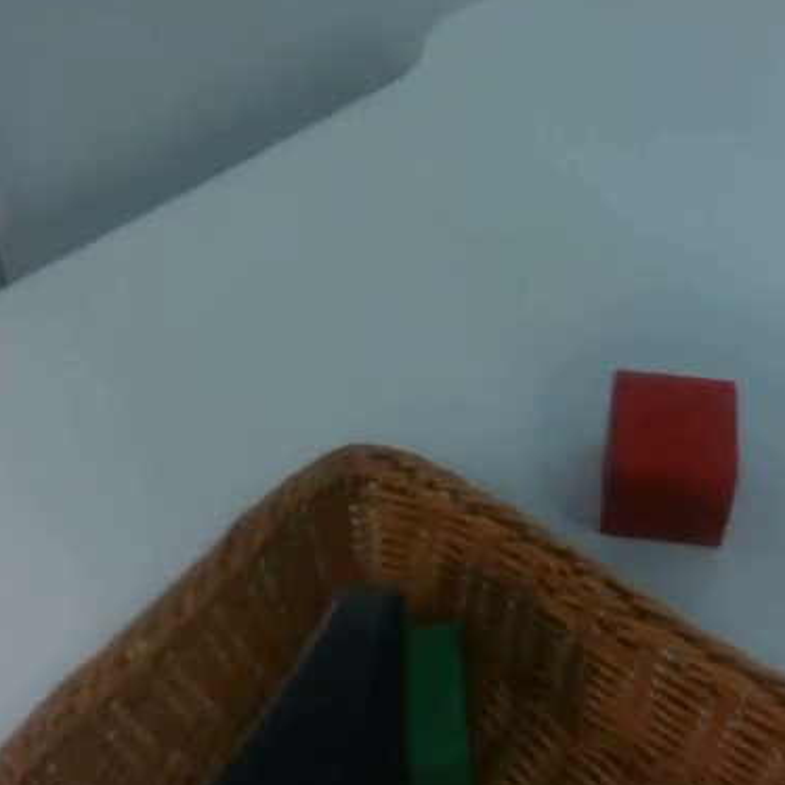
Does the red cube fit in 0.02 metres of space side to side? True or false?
False
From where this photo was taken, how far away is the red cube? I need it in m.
0.495
